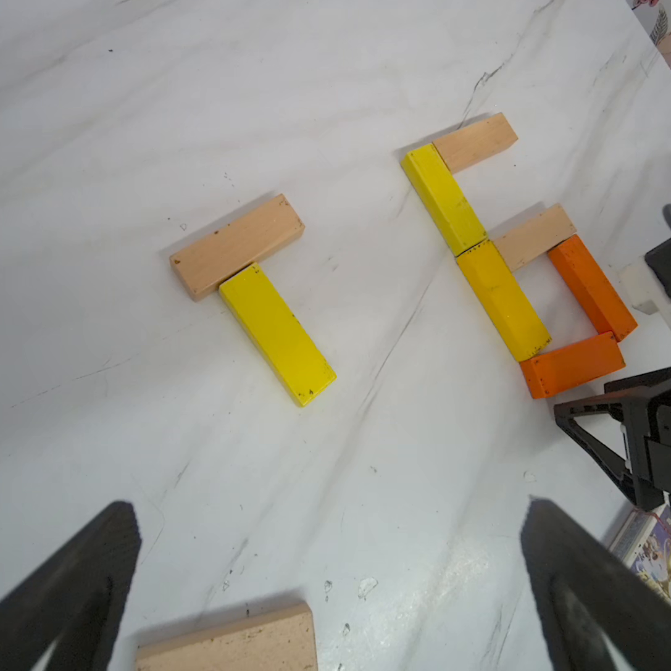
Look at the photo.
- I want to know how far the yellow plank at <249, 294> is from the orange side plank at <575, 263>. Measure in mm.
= 275
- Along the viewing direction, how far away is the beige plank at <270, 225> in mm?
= 286
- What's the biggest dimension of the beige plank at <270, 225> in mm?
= 88
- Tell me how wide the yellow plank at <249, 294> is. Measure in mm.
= 30
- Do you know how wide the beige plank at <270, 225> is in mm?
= 29
